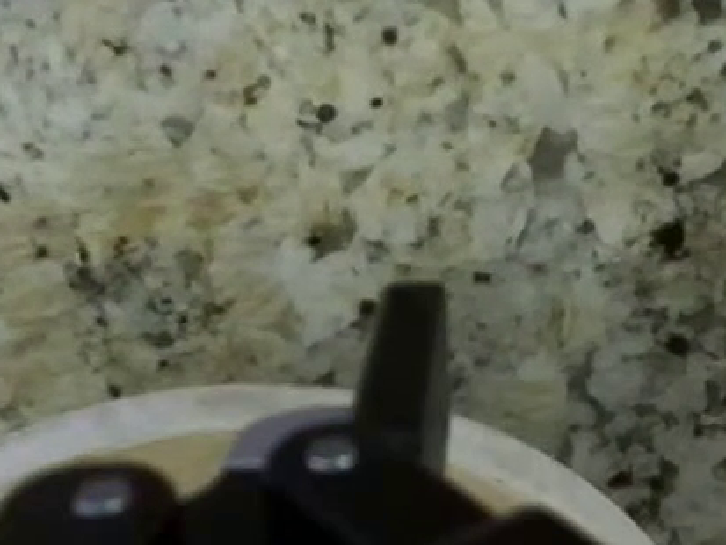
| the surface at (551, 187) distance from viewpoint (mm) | 293 |
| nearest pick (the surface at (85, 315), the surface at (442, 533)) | surface at (442, 533) |
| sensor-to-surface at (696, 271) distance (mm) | 303 |
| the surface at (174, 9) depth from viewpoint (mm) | 276 |
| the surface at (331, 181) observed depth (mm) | 292 |
